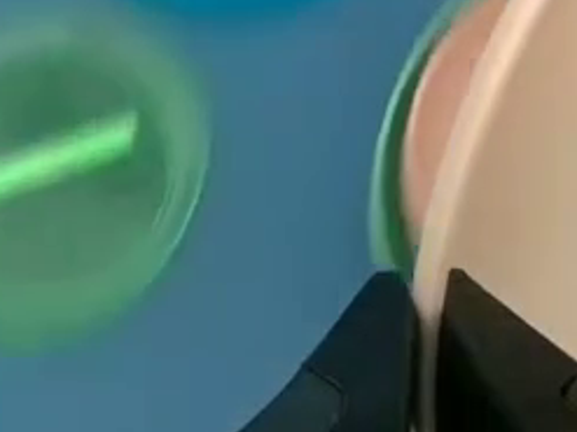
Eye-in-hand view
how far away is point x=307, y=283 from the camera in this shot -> Close to 31.3 cm.
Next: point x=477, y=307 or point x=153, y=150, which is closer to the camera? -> Pretty sure it's point x=477, y=307.
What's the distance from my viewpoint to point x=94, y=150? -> Looks like 34.5 cm.
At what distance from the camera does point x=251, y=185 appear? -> It's about 33.0 cm away.
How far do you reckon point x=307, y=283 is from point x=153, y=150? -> Approximately 9.3 cm.
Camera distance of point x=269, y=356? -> The camera is 30.7 cm from point x=269, y=356.
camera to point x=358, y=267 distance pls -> It's 31.2 cm away.
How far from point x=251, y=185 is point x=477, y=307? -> About 24.3 cm apart.
